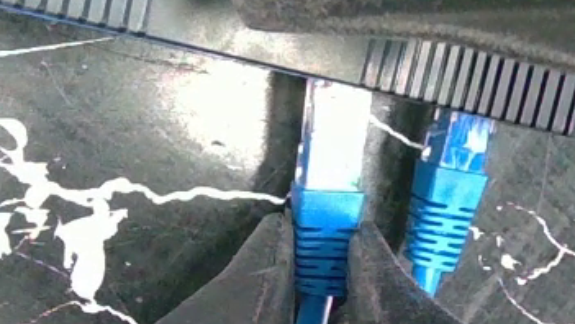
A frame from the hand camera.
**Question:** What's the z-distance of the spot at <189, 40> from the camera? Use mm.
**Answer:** 116

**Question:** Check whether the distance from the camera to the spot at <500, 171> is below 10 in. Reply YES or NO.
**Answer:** YES

